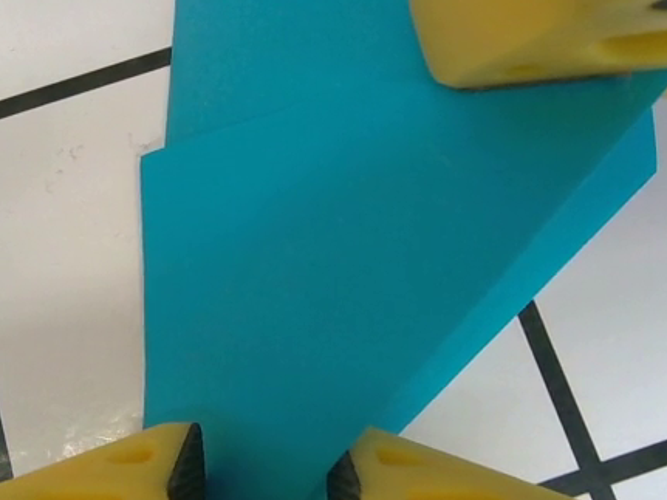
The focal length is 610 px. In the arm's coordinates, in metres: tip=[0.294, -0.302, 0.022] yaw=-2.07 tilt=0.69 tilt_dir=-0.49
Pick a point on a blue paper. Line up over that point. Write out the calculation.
Blue paper: pixel (355, 217)
Going straight down, the gripper lands at: (266, 451)
Gap right in the picture ~ 0.015 m
Gap up in the picture ~ 0.037 m
Picture right, in the arm's axes = (cos(yaw), sin(yaw)) = (cos(-2.07), sin(-2.07)) = (-0.479, -0.878)
Picture up, in the arm's axes = (-sin(yaw), cos(yaw)) = (0.878, -0.479)
Move = gap right * picture right + gap up * picture up = 0.015 * (-0.479, -0.878) + 0.037 * (0.878, -0.479) = (0.025, -0.031) m
New position = tip + move = (0.294, -0.302) + (0.025, -0.031) = (0.319, -0.333) m
Distance to move = sqrt(0.025**2 + (-0.031)**2) = 0.040 m
Lined up before moving (within 0.02 m)? 0.040 >= 0.02, so no
